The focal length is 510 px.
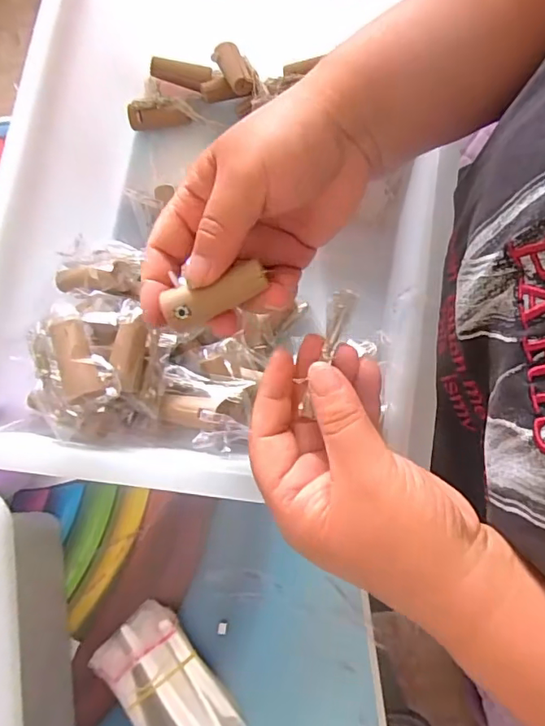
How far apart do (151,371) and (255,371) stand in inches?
2.90

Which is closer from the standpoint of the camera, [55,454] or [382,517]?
[382,517]

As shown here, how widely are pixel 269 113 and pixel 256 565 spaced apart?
318mm

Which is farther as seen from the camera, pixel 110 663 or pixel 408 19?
pixel 110 663

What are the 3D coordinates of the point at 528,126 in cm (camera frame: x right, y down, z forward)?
(10.9, -10.0, 19.8)

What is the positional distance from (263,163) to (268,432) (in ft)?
0.40

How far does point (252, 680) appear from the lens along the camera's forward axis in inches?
15.53

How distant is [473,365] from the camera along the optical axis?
24.8 cm

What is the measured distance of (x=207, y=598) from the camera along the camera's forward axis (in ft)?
1.30

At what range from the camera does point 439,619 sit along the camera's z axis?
0.20 metres

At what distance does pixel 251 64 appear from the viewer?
430 mm

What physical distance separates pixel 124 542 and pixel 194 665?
10.1cm

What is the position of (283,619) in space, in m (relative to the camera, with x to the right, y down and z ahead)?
(0.011, 0.192, 0.399)

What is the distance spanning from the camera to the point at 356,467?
0.21m

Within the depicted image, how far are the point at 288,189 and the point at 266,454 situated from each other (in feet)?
0.40

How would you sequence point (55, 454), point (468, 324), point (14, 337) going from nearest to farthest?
point (468, 324), point (55, 454), point (14, 337)

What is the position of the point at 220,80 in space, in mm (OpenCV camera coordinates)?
(-41, -237, 416)

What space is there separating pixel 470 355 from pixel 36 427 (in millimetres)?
270

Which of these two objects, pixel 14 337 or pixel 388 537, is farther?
pixel 14 337

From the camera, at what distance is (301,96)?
9.06 inches

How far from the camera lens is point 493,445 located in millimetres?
231

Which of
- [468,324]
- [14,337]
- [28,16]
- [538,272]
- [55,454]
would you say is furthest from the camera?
[28,16]

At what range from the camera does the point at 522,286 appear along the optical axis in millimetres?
199
